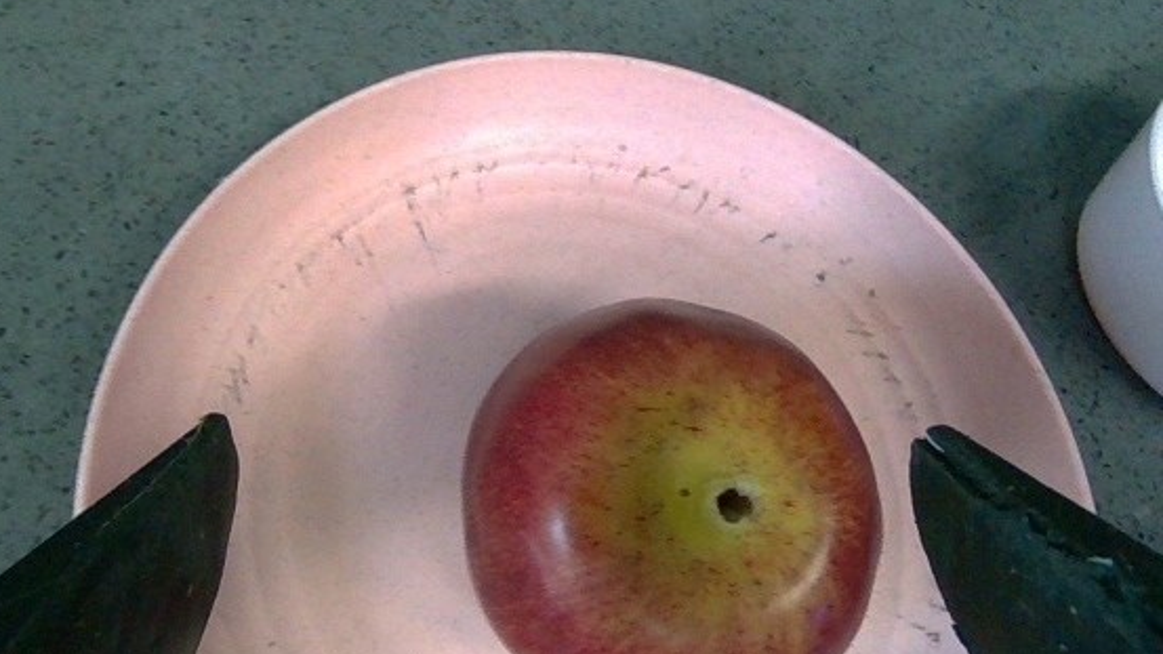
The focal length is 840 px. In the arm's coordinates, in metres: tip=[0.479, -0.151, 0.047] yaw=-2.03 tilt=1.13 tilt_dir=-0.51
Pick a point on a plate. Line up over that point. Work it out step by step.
Plate: pixel (366, 284)
Spot straight below the gripper: (504, 562)
Offset right in the picture ≈ -0.030 m
Offset up in the picture ≈ 0.084 m
Picture right, in the arm's axes = (cos(yaw), sin(yaw)) = (cos(-2.03), sin(-2.03)) = (-0.443, -0.896)
Picture up, in the arm's axes = (-sin(yaw), cos(yaw)) = (0.896, -0.443)
Move = offset right · picture right + offset up · picture up = -0.030 · (-0.443, -0.896) + 0.084 · (0.896, -0.443) = (0.089, -0.010) m
Target = tip + move = (0.479, -0.151) + (0.089, -0.010) = (0.568, -0.161) m
Length of the move = √(0.089² + (-0.010)²) = 0.090 m
Already lined up (within 0.02 m)? 0.090 ≥ 0.02, so no
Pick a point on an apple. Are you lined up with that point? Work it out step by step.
Apple: pixel (667, 509)
Spot straight below the gripper: (504, 562)
Offset right in the picture ≈ 0.024 m
Offset up in the picture ≈ 0.005 m
Picture right, in the arm's axes = (cos(yaw), sin(yaw)) = (cos(-2.03), sin(-2.03)) = (-0.443, -0.896)
Picture up, in the arm's axes = (-sin(yaw), cos(yaw)) = (0.896, -0.443)
Move = offset right · picture right + offset up · picture up = 0.024 · (-0.443, -0.896) + 0.005 · (0.896, -0.443) = (-0.006, -0.024) m
Target = tip + move = (0.479, -0.151) + (-0.006, -0.024) = (0.473, -0.175) m
Length of the move = √((-0.006)² + (-0.024)²) = 0.025 m
Lined up (within 0.02 m)? 0.025 ≥ 0.02, so no
